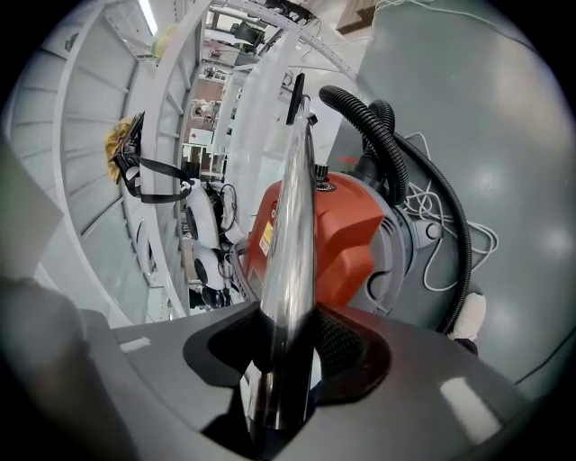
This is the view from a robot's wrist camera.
Prompt: depth from camera for pixel (x=391, y=305)
Tell me briefly.
Response: Around 14.8 cm.

Prompt: Using depth, how far is pixel (x=391, y=305) from pixel (x=354, y=236)? Tell me briefly.
Response: About 12.2 cm.

Prompt: Now find how far pixel (x=355, y=305) is from pixel (x=226, y=236). Tell me briefly.
Response: Just about 58.3 cm.

Prompt: Check if pixel (x=241, y=113) is closer to camera than pixel (x=355, y=305). True or false?
Response: False.

Prompt: Next, the distance between pixel (x=241, y=113) and pixel (x=342, y=250). Tell me briefly.
Response: Around 89.3 cm.

Prompt: Can you tell how far pixel (x=226, y=236) is from the camera? Tell me briefly.
Response: I'd estimate 59.5 cm.

Prompt: Please tell me the depth of pixel (x=337, y=239) as seen from the camera. Tell me briefly.
Response: Close to 12.8 cm.

Prompt: Say the depth of pixel (x=342, y=250). Tell me briefly.
Response: Somewhere near 13.9 cm.

